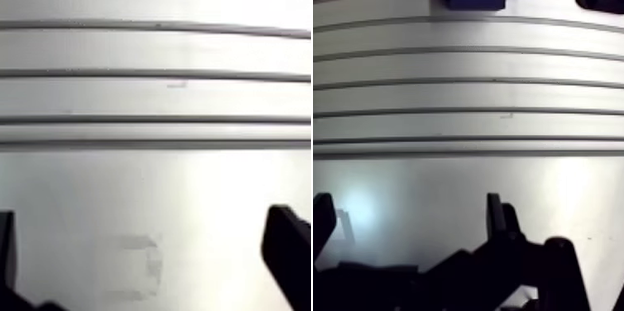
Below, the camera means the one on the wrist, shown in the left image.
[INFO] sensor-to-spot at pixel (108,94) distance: 20.9 inches
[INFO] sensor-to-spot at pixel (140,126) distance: 21.8 inches
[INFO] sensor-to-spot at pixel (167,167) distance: 22.5 inches
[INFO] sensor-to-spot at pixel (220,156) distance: 22.9 inches
